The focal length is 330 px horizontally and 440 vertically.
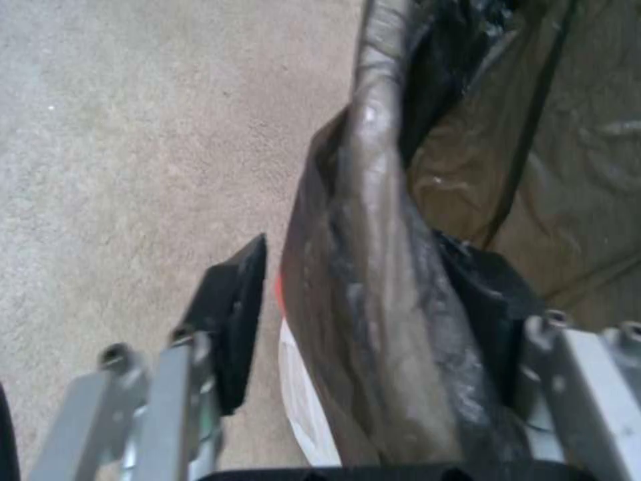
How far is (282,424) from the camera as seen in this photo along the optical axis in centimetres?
29.4

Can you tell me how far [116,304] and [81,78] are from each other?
18.3cm

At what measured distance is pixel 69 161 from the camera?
0.30 meters

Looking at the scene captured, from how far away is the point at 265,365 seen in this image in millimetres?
307

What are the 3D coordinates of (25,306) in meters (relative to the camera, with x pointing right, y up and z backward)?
(-0.233, -0.036, -0.258)

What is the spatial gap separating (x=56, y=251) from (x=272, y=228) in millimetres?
188

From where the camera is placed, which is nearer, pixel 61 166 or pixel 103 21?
pixel 61 166

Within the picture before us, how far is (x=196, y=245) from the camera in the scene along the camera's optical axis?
0.32 m

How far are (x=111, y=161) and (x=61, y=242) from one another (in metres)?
0.07

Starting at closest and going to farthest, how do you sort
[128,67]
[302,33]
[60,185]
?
[60,185] → [128,67] → [302,33]

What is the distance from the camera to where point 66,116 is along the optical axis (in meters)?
0.31

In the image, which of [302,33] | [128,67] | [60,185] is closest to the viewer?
[60,185]

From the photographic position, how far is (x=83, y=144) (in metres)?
0.31

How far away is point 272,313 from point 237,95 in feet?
0.64

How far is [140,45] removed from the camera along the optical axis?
14.14 inches

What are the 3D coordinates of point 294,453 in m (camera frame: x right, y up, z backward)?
(-0.023, -0.140, -0.295)

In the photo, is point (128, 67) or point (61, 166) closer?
point (61, 166)

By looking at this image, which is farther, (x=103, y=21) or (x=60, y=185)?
(x=103, y=21)

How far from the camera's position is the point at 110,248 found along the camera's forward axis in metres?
0.29

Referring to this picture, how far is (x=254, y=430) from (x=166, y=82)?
0.29 meters

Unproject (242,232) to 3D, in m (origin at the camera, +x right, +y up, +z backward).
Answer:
(-0.080, 0.010, -0.338)

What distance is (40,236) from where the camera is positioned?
0.28 meters

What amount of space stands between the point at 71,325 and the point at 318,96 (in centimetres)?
31.9
